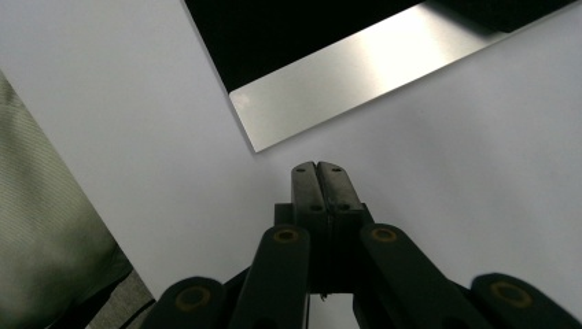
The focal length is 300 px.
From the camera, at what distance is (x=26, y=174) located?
17.8 centimetres

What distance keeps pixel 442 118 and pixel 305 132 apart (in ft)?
0.21

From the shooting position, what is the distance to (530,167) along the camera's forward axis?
0.14m

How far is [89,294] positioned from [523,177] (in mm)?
353

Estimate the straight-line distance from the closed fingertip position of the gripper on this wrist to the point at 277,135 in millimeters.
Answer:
31

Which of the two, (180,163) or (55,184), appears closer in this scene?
(180,163)

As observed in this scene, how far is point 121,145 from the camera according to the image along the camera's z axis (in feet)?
0.44

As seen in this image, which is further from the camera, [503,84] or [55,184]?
[55,184]

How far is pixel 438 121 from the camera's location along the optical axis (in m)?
0.14

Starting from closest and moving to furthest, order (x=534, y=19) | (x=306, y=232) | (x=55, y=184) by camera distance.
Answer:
(x=306, y=232), (x=534, y=19), (x=55, y=184)

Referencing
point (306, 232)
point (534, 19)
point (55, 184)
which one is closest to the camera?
point (306, 232)

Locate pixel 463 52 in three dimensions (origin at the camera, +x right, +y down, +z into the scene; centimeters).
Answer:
(7.5, -4.9, 12.9)

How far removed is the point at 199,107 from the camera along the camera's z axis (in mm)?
134

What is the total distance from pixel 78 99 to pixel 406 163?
153 mm

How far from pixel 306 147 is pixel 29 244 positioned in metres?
0.18

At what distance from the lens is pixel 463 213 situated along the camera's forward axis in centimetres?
14.2

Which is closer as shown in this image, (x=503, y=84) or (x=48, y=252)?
(x=503, y=84)

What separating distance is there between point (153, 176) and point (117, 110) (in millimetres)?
33

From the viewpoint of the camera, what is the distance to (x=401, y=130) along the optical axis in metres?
0.14

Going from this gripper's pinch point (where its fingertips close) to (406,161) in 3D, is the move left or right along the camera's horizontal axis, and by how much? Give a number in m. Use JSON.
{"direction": "right", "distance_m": 0.046}

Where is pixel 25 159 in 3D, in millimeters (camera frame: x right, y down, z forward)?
(-159, -3, 178)

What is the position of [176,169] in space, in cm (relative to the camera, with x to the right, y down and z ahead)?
(-5.2, 0.2, 13.7)

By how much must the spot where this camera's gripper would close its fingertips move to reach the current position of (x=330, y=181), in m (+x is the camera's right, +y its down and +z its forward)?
(0.003, -0.001, -0.021)

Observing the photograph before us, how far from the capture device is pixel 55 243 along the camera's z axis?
0.19 metres

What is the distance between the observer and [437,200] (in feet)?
0.47

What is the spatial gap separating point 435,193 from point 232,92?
10.5 centimetres

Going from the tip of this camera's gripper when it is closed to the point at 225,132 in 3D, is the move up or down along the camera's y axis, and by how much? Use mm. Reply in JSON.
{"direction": "up", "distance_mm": 21}
